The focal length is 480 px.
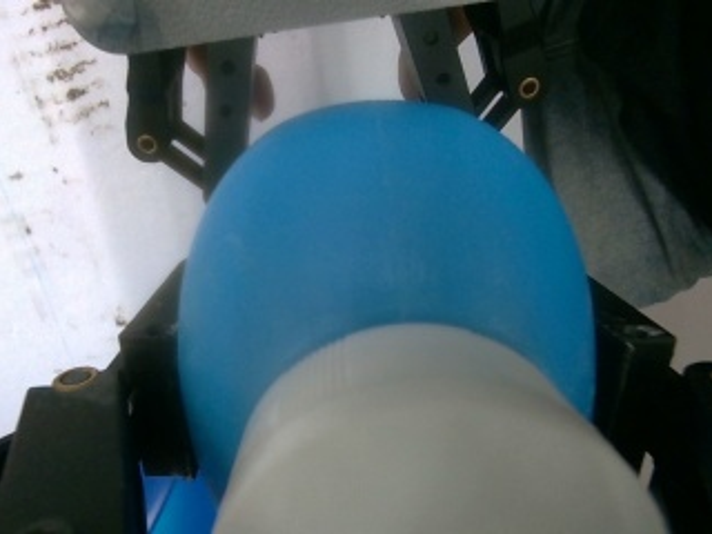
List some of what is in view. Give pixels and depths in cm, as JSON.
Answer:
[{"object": "white cap", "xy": [432, 443], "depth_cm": 5.4}, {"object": "rounded blue shoulder", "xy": [388, 234], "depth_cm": 7.9}]

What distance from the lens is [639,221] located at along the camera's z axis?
38.8 cm

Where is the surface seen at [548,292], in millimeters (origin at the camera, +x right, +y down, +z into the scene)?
(33, 4, 85)

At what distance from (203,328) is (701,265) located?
0.44 meters

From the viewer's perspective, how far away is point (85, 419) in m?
0.07

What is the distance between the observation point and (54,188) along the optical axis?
0.874ft

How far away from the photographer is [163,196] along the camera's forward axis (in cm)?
27.2

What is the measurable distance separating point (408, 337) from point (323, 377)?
0.045ft

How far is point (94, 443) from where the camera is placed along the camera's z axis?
66 millimetres

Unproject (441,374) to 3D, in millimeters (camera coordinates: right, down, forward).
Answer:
(11, 14, 63)

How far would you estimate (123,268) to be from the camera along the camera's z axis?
0.930 feet

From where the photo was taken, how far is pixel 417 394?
0.06 meters

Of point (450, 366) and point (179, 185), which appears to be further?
point (179, 185)

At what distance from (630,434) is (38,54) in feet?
1.00

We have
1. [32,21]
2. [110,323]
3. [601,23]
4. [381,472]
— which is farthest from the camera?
[601,23]

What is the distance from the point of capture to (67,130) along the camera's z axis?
0.26 metres

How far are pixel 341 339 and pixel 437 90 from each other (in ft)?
0.23

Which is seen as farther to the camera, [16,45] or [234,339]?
[16,45]
